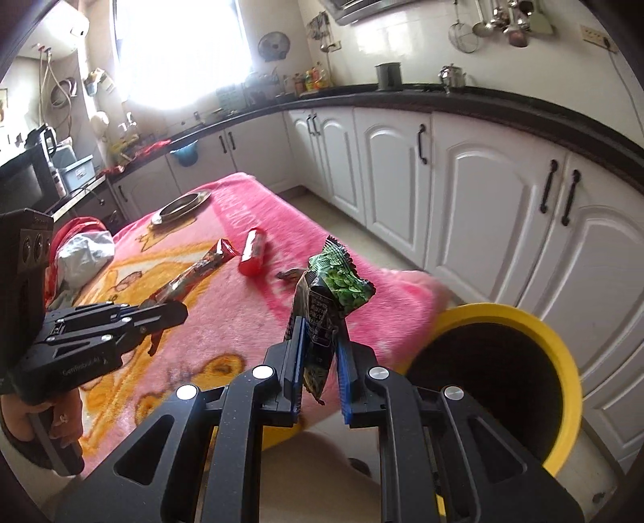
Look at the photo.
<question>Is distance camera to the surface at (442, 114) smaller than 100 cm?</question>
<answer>Yes</answer>
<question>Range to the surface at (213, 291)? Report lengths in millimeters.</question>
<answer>Close to 325 mm.</answer>
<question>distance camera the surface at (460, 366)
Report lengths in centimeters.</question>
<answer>33.2 cm, roughly.</answer>
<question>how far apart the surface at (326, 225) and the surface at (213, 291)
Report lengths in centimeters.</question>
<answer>I get 117.1 cm.</answer>
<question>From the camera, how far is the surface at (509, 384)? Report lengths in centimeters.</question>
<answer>Depth: 27.2 cm.</answer>
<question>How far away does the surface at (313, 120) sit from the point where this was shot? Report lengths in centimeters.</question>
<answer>Depth: 115.3 cm.</answer>
